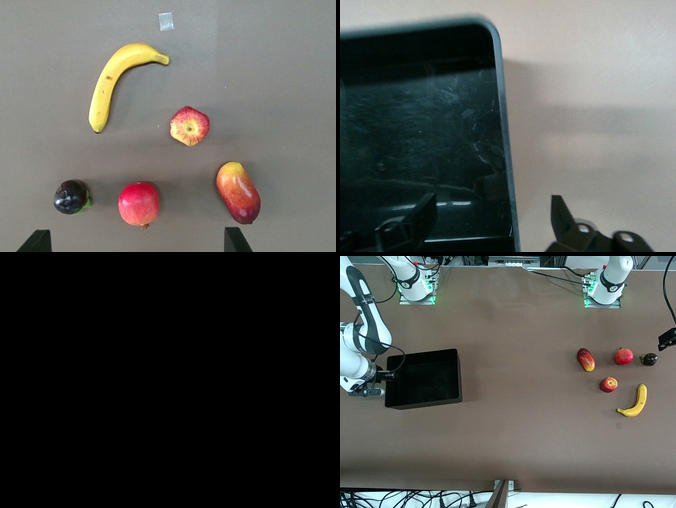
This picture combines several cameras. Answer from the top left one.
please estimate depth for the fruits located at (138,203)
about 51.0 cm
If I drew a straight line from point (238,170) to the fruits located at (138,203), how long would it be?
about 18.9 cm
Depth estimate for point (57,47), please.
about 53.1 cm
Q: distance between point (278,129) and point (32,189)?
about 49.5 cm
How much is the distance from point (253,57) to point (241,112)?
about 10.1 cm
